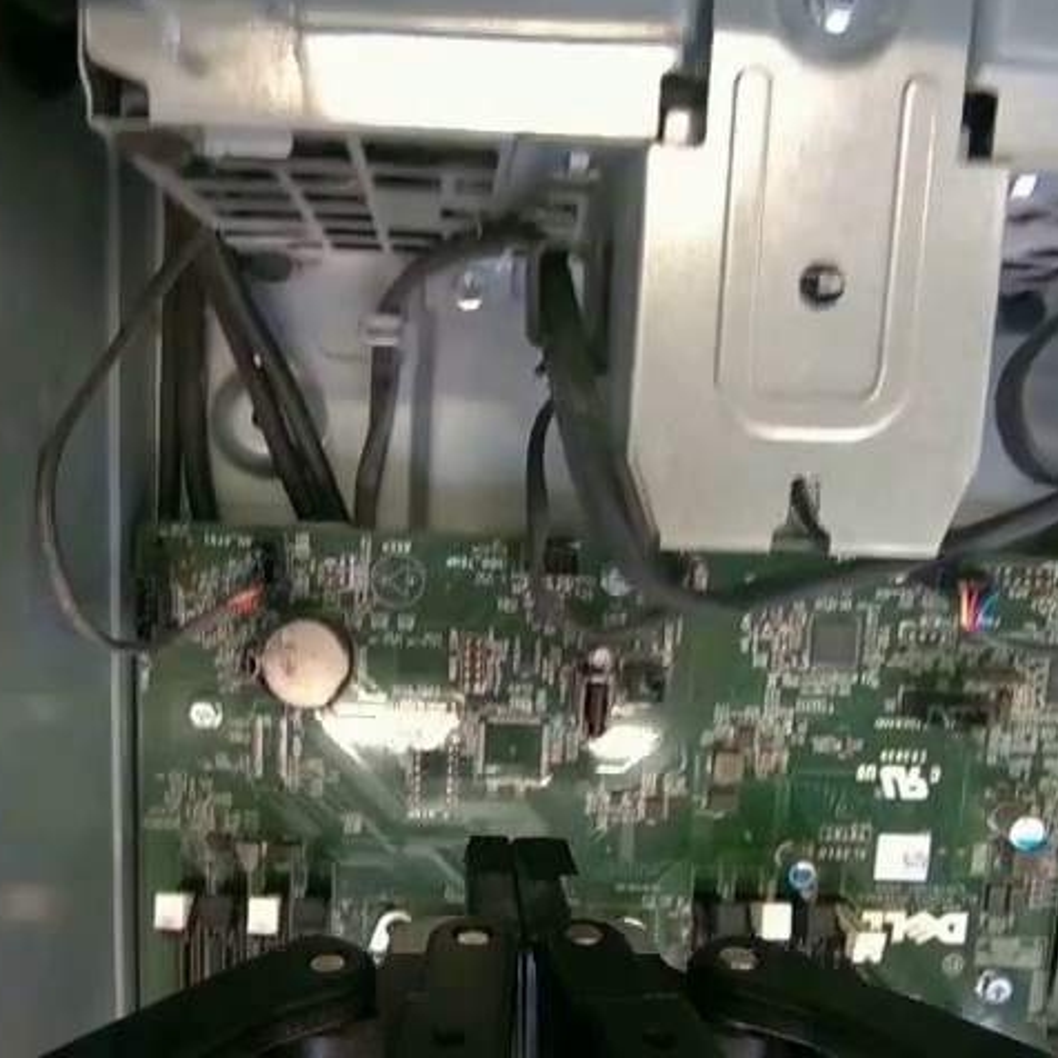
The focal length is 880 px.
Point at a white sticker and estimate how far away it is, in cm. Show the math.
Position in the image: (901, 852)
Opposite edges: (874, 857), (930, 857)
Span in pixels = 930 - 874 = 56 px
Actual span: about 1.4 cm
Distance = focal length * actual span / span in pixels = 880 * 1.4 / 56 = 22.0 cm
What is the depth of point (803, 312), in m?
0.117
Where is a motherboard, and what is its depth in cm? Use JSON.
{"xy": [836, 779], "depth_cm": 21.2}
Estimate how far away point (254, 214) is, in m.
0.170
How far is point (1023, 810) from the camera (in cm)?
21.3
